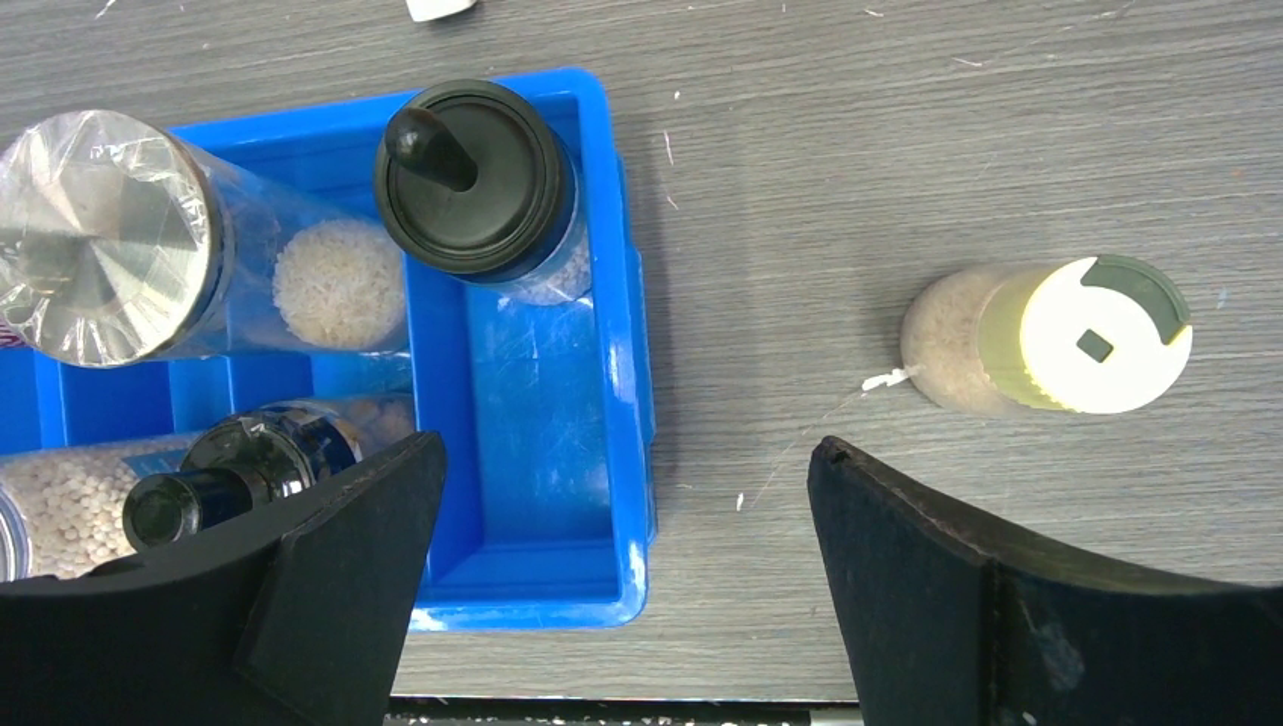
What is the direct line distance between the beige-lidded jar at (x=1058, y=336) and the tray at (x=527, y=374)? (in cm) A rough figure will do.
22 cm
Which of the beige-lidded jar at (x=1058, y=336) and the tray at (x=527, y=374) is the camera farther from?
the tray
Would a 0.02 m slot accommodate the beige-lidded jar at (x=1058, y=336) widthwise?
no
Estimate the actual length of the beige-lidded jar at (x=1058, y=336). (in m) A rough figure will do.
0.11 m
